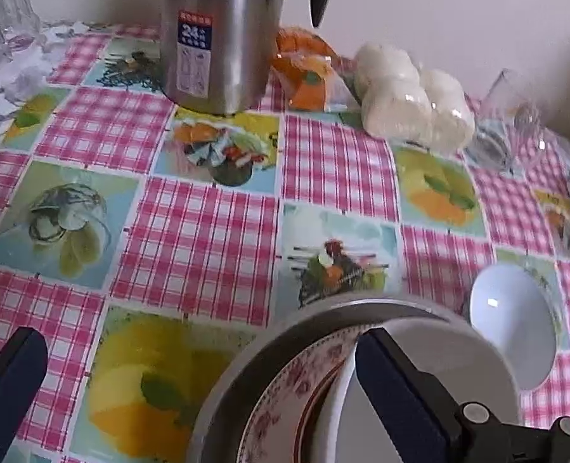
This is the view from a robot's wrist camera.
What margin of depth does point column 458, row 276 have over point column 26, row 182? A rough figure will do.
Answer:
Approximately 6 centimetres
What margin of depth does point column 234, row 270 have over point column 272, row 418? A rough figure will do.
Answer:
Approximately 10 centimetres
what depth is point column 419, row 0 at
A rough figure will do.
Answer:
Approximately 49 centimetres
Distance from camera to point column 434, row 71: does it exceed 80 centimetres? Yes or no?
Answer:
No
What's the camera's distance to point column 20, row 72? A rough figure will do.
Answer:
Approximately 39 centimetres
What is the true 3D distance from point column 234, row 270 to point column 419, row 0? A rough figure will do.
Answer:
Approximately 48 centimetres
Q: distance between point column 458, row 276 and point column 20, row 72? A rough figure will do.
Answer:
Approximately 57 centimetres
